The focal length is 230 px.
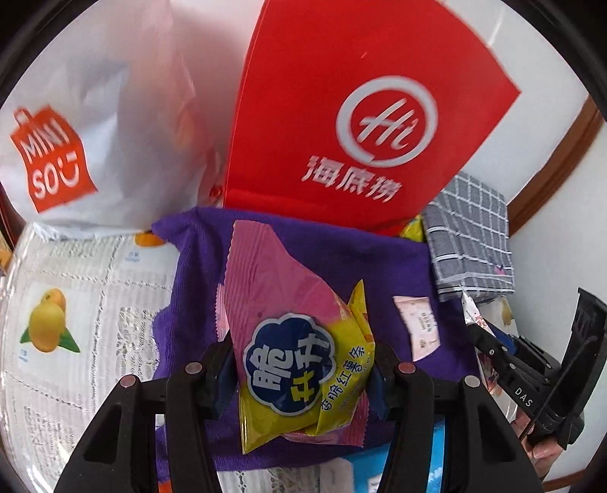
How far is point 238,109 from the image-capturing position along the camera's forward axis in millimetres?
132

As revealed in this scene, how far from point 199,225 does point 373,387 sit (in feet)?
0.57

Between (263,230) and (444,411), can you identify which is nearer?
(444,411)

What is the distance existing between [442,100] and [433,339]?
0.24m

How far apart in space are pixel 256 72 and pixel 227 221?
131 millimetres

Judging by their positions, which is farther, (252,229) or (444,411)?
(252,229)

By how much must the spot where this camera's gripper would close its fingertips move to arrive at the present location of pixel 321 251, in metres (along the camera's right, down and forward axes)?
(0.024, -0.047, 0.114)

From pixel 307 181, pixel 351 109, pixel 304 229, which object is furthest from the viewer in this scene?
pixel 304 229

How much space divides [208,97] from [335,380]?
302mm

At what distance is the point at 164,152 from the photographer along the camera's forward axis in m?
0.14

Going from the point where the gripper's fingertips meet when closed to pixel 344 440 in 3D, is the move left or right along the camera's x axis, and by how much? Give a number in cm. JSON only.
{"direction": "right", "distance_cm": 2.5}

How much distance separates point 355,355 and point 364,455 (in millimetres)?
106

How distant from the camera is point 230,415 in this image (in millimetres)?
142

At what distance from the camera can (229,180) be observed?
191 mm

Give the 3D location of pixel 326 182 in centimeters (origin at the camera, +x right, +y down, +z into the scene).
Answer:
(2.4, -7.3, 20.2)

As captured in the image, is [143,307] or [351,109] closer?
[351,109]

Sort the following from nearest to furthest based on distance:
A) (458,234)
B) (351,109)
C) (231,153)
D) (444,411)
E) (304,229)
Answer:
(444,411)
(351,109)
(231,153)
(304,229)
(458,234)

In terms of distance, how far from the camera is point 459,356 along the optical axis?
22.9 centimetres

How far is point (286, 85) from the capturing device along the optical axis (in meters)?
0.12

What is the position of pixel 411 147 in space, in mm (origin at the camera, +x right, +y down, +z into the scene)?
(96, -99, 165)

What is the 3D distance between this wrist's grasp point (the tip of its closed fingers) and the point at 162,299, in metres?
0.13

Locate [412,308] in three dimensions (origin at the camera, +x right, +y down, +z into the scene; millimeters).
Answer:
(131, 52, 245)

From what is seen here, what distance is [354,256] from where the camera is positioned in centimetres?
25.8

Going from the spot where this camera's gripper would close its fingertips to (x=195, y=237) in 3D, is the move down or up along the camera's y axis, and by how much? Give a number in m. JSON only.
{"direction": "up", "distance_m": 0.057}

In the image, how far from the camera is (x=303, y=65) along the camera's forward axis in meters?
0.11

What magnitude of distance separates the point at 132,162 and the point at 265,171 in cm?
11.0

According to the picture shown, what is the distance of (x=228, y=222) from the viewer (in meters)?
0.20
